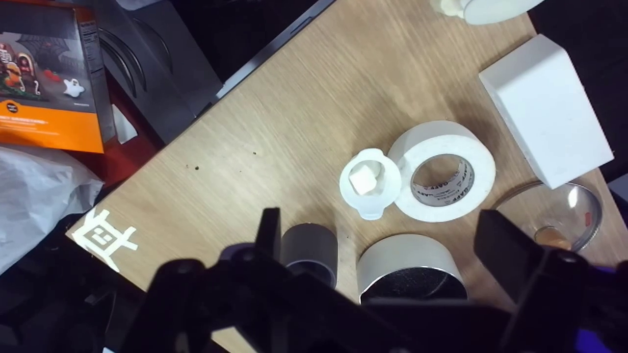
- farther target (point x=200, y=288, point x=548, y=18): point x=548, y=18
- point x=234, y=51 z distance from camera: 1252 mm
- less depth (point x=237, y=238 vs point x=288, y=323): point x=288, y=323
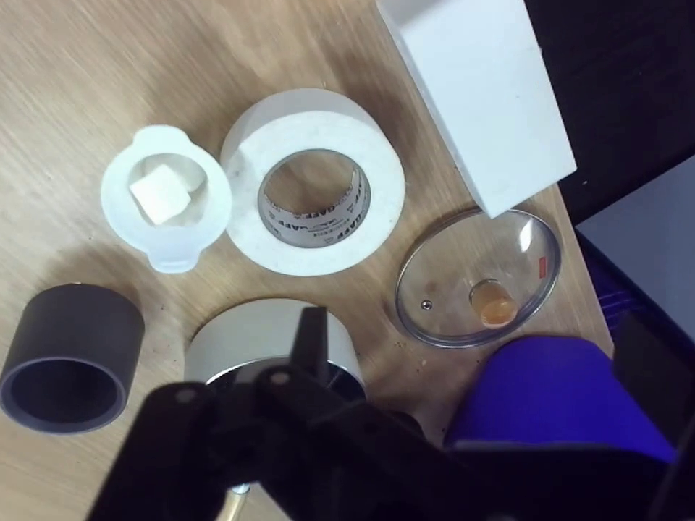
- farther target (point x=494, y=435, point x=38, y=181): point x=494, y=435
- point x=83, y=336 z distance from camera: 415 mm
- less depth (point x=557, y=303 vs point x=142, y=207): point x=142, y=207
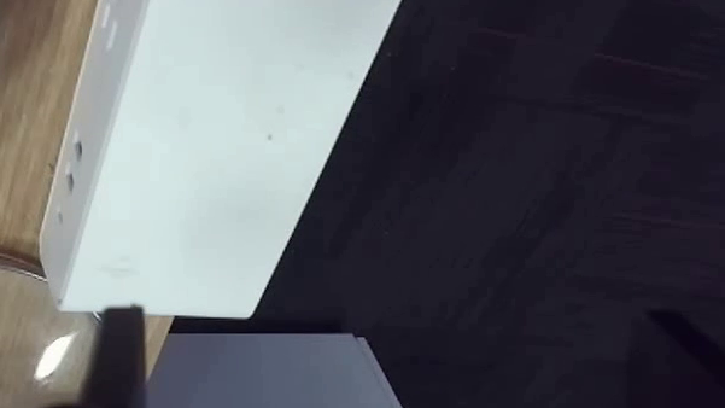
- farther target (point x=240, y=350, point x=87, y=268): point x=240, y=350
- point x=193, y=398 z distance from camera: 1459 mm
- less depth (point x=467, y=293 vs point x=374, y=133): point x=374, y=133
